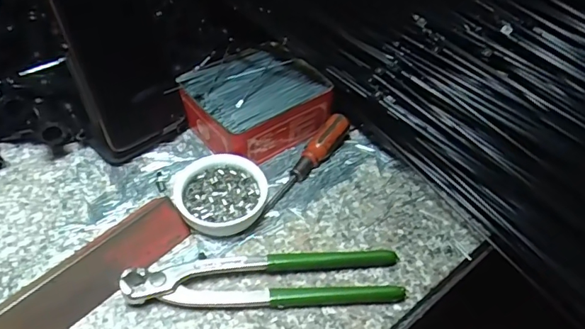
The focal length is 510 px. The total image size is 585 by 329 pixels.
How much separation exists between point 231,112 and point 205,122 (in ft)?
0.08

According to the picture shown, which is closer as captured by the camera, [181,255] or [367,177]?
[181,255]

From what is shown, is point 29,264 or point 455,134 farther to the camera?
point 455,134

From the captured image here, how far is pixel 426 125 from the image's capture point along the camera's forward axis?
435mm

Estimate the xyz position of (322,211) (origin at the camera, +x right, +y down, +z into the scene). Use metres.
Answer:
(0.026, 0.040, 0.429)

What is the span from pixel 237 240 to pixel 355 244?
0.10 m

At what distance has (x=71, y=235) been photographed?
40.0 cm

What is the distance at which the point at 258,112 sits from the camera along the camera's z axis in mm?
455

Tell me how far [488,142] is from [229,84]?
9.47 inches

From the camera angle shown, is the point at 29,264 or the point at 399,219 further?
the point at 399,219

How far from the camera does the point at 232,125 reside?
1.455 feet

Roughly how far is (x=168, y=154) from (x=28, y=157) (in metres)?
0.12

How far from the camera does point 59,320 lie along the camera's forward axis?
34.3 centimetres

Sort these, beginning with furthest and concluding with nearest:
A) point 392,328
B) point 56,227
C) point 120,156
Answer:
point 120,156, point 56,227, point 392,328

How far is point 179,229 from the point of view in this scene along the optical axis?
401 mm

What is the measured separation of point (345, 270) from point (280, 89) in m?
0.18

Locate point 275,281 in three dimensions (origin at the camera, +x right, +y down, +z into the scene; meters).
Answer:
(-0.013, 0.088, 0.381)

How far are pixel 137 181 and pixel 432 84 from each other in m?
0.27

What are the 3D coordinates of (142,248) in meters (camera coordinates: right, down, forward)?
(-0.115, 0.064, 0.385)

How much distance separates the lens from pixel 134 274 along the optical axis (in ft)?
1.19

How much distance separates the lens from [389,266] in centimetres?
39.3

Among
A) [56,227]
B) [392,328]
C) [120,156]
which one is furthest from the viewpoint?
[120,156]

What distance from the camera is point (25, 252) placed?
1.271 feet
